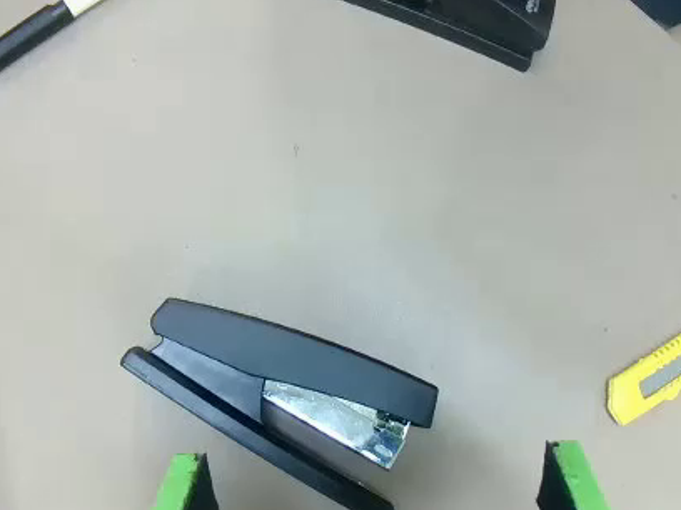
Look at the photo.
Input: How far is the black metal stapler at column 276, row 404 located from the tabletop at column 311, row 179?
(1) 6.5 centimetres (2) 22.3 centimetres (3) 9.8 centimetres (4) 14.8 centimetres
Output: (3) 9.8 centimetres
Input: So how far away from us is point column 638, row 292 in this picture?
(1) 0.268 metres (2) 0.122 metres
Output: (1) 0.268 metres
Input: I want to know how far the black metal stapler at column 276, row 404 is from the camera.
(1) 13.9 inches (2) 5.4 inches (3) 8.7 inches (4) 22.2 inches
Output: (3) 8.7 inches
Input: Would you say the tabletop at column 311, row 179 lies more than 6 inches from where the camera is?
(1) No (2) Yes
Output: (2) Yes
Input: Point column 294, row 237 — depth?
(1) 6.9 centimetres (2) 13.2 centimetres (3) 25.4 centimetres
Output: (3) 25.4 centimetres
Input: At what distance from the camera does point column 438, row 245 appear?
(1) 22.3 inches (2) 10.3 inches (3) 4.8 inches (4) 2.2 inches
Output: (2) 10.3 inches
